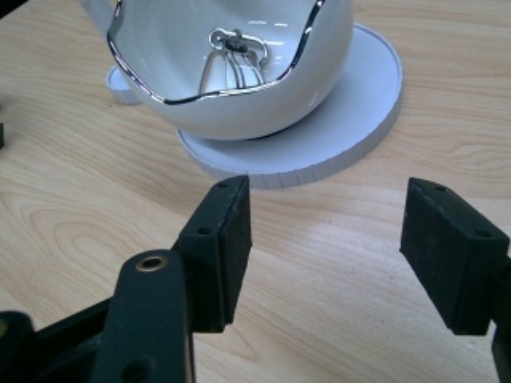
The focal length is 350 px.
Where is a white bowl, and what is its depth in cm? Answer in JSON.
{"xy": [230, 93], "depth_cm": 16.6}
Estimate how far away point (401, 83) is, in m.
0.229
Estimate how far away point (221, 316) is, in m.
0.075
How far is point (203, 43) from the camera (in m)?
0.251
